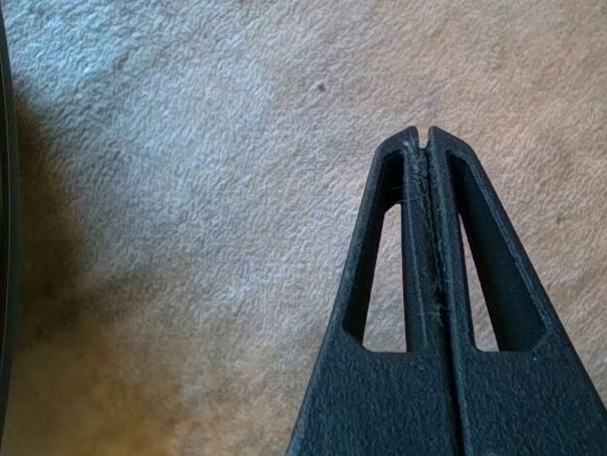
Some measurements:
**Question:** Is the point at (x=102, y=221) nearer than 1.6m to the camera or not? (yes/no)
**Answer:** Yes

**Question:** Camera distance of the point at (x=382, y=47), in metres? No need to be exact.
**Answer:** Around 0.66m

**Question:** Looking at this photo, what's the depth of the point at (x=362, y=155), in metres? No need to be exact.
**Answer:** Around 0.63m

